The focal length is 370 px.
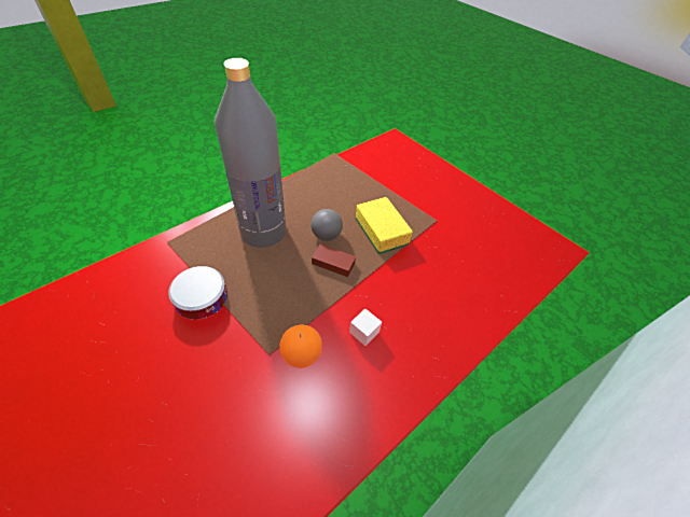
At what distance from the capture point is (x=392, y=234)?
675 millimetres

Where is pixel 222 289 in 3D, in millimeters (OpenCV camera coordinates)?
(-194, 49, 584)

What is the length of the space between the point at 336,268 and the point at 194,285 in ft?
0.770

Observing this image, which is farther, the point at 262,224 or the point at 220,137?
the point at 262,224

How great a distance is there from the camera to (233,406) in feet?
1.658

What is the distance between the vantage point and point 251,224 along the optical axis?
0.639 meters

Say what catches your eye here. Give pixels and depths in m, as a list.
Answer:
- can [198,292]: 0.575 m
- bottle [251,157]: 0.534 m
- cube [364,326]: 0.558 m
- ball [327,224]: 0.661 m

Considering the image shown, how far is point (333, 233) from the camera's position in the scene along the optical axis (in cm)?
67.1

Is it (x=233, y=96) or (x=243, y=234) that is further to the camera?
(x=243, y=234)

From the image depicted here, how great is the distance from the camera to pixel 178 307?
560mm

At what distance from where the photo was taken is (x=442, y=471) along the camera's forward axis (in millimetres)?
1293

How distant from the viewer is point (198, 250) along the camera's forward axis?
67.3 cm

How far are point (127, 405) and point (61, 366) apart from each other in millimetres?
122

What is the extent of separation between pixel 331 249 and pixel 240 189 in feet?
0.621

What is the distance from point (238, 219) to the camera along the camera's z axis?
648 mm

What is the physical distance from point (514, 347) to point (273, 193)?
142.2cm

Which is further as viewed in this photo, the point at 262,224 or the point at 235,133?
the point at 262,224

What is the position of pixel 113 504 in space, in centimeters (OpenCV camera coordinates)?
(-26.9, 28.7, 42.8)
